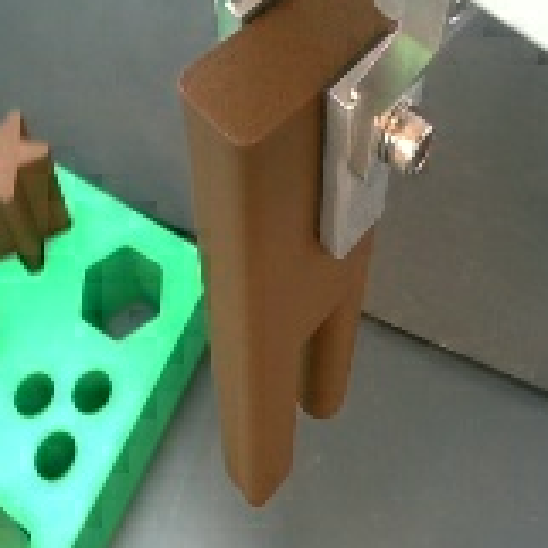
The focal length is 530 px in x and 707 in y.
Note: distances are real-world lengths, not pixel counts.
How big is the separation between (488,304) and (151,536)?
0.812ft

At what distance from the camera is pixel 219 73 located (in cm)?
12.3

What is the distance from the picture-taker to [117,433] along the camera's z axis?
290mm

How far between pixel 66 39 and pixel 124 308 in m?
0.161

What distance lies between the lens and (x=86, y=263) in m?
0.336

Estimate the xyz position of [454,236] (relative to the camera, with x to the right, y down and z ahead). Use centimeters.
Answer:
(12.3, -1.9, 36.0)

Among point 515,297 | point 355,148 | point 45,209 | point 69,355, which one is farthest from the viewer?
point 515,297

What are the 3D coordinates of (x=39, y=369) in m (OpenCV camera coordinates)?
(-0.134, 0.041, 0.304)

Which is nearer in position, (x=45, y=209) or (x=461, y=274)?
(x=45, y=209)

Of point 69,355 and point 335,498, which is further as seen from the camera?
point 335,498

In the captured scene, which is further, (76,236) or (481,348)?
(481,348)

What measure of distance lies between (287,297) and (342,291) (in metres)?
0.032

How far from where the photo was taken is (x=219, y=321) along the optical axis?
16.0 cm

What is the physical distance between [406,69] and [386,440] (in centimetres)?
26.9

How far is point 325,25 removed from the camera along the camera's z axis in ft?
0.420

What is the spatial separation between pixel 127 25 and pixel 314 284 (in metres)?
0.292

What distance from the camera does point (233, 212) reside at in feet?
0.406

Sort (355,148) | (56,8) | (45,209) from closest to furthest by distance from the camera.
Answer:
(355,148) → (45,209) → (56,8)

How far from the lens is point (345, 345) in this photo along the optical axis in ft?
0.690

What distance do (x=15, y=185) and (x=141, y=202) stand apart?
11.9 cm

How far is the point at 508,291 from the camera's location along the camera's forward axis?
0.358 meters

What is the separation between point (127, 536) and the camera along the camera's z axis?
1.033 ft

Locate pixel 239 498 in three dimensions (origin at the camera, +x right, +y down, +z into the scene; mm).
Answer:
(-21, 105, 328)
